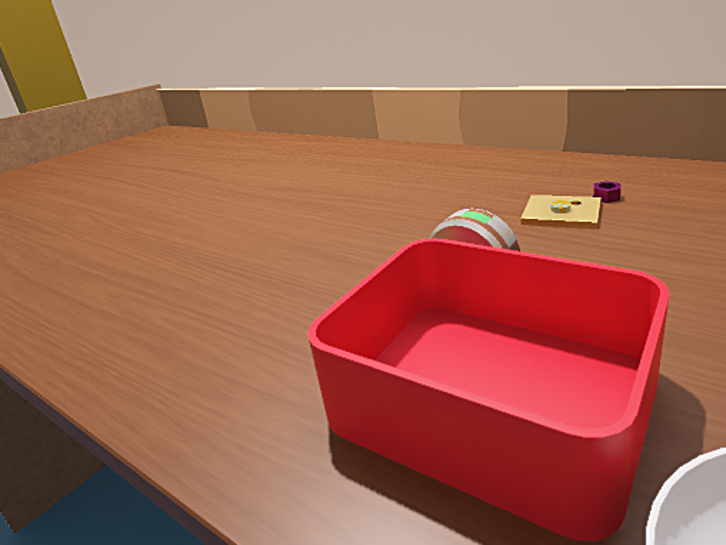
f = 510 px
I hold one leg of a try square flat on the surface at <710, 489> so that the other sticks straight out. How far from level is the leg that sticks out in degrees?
31 deg
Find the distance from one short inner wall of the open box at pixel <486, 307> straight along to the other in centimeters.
19.5 cm
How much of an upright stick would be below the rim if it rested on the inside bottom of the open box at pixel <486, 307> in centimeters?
7.0 cm
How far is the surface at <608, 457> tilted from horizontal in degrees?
90 deg
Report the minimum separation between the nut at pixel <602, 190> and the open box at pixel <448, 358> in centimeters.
29.5 cm
